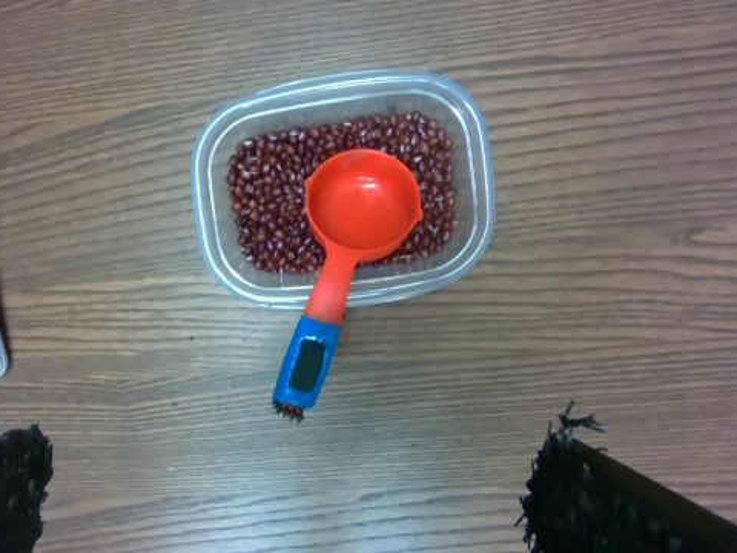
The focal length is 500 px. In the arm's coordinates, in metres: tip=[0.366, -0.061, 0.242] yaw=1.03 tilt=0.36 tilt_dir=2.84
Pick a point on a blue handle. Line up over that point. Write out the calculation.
Blue handle: at (317, 335)
Spot straight below the gripper: (327, 316)
Offset right in the image ≈ -0.005 m
Offset up in the image ≈ -0.010 m
Image right, in the arm's axes = (cos(yaw), sin(yaw)) = (cos(1.03), sin(1.03)) = (0.515, 0.857)
Image up, in the arm's axes = (-sin(yaw), cos(yaw)) = (-0.857, 0.515)
Move = offset right × image right + offset up × image up = -0.005 × (0.515, 0.857) + (-0.010) × (-0.857, 0.515) = (0.006, -0.009) m
Target = tip + move = (0.366, -0.061) + (0.006, -0.009) = (0.372, -0.070) m
Length of the move = √(0.006² + (-0.009)²) = 0.011 m
Lined up already (within 0.02 m)? 0.011 < 0.02, so yes
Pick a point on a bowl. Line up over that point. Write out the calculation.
Bowl: at (323, 100)
Spot straight below the gripper: (327, 316)
Offset right in the image ≈ -0.003 m
Offset up in the image ≈ 0.115 m
Image right, in the arm's axes = (cos(yaw), sin(yaw)) = (cos(1.03), sin(1.03)) = (0.515, 0.857)
Image up, in the arm's axes = (-sin(yaw), cos(yaw)) = (-0.857, 0.515)
Move = offset right × image right + offset up × image up = -0.003 × (0.515, 0.857) + 0.115 × (-0.857, 0.515) = (-0.100, 0.057) m
Target = tip + move = (0.366, -0.061) + (-0.100, 0.057) = (0.266, -0.004) m
Length of the move = √((-0.100)² + 0.057²) = 0.115 m
Lined up already (within 0.02 m)? 0.115 ≥ 0.02, so no
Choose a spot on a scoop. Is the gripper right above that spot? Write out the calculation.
Scoop: at (364, 192)
Spot straight below the gripper: (327, 316)
Offset right in the image ≈ 0.020 m
Offset up in the image ≈ 0.067 m
Image right, in the arm's axes = (cos(yaw), sin(yaw)) = (cos(1.03), sin(1.03)) = (0.515, 0.857)
Image up, in the arm's axes = (-sin(yaw), cos(yaw)) = (-0.857, 0.515)
Move = offset right × image right + offset up × image up = 0.020 × (0.515, 0.857) + 0.067 × (-0.857, 0.515) = (-0.047, 0.052) m
Target = tip + move = (0.366, -0.061) + (-0.047, 0.052) = (0.319, -0.009) m
Length of the move = √((-0.047)² + 0.052²) = 0.070 m
Lined up (within 0.02 m)? 0.070 ≥ 0.02, so no
